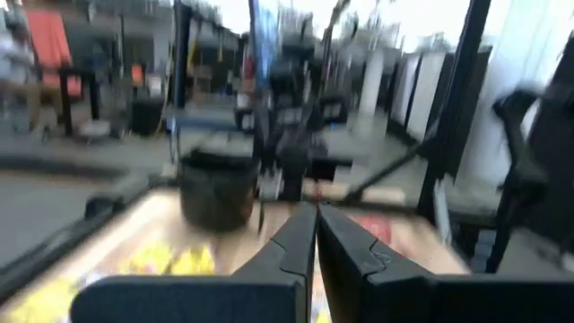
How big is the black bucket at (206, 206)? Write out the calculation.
Actual span ≈ 14.3 cm
Edges: (180, 188), (253, 197)
Span in the image = √((253 - 180)² + (197 - 188)²) = 74 px
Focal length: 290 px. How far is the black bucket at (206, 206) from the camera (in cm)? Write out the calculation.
Depth = focal length × actual span / span in the image = 290 × 14.3 / 74 = 56.0 cm
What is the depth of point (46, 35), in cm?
331.9
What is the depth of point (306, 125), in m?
0.455
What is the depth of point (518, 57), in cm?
331.3
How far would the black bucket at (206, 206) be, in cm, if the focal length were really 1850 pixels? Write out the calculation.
Depth = focal length × actual span / span in the image = 1850 × 14.3 / 74 = 357.5 cm
